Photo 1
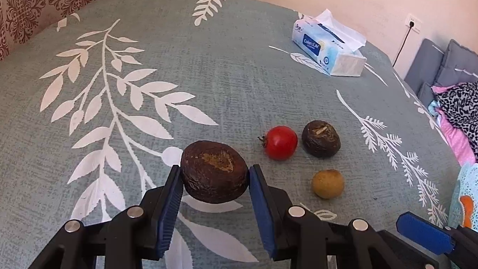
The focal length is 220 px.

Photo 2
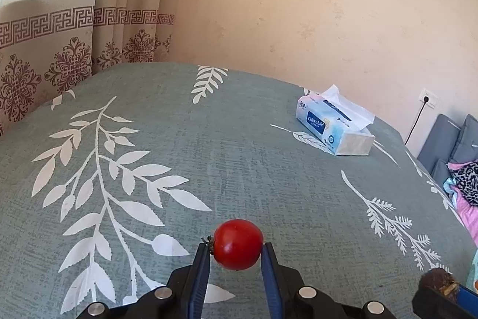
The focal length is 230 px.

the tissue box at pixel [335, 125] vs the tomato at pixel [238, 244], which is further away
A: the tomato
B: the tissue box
B
